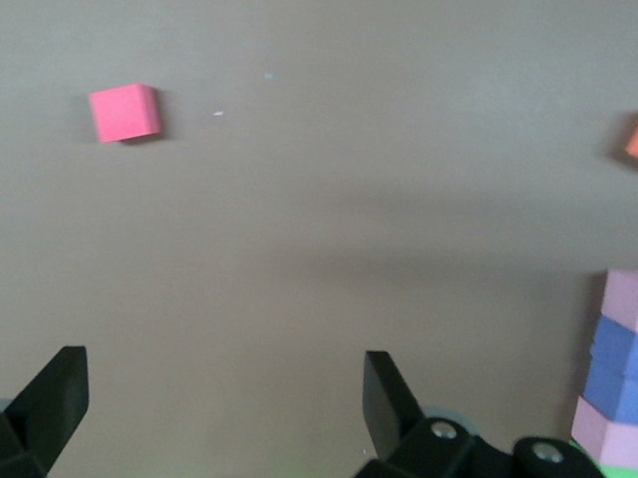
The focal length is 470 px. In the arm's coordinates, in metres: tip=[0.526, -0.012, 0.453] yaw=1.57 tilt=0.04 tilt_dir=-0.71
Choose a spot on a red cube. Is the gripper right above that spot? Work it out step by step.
Red cube: pixel (125, 113)
Where the gripper would land: (258, 202)
Gap right in the picture ≈ -0.151 m
Gap up in the picture ≈ 0.115 m
Picture right, in the arm's axes = (cos(yaw), sin(yaw)) = (cos(1.57), sin(1.57)) = (0.001, 1.000)
Picture up, in the arm's axes = (-sin(yaw), cos(yaw)) = (-1.000, 0.001)
Move = gap right · picture right + gap up · picture up = -0.151 · (0.001, 1.000) + 0.115 · (-1.000, 0.001) = (-0.115, -0.151) m
Goal = tip + move = (0.526, -0.012) + (-0.115, -0.151) = (0.411, -0.163) m
Distance to move = √((-0.115)² + (-0.151)²) = 0.190 m
Lined up (within 0.02 m)? 0.190 ≥ 0.02, so no
